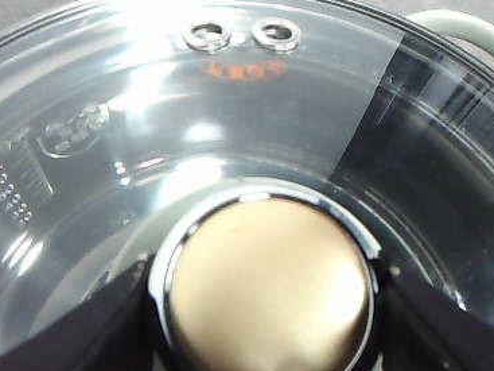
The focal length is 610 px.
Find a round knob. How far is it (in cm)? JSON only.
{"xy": [269, 292], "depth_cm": 10.9}
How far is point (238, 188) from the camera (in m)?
0.124
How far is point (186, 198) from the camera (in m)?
0.142
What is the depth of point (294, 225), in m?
0.115
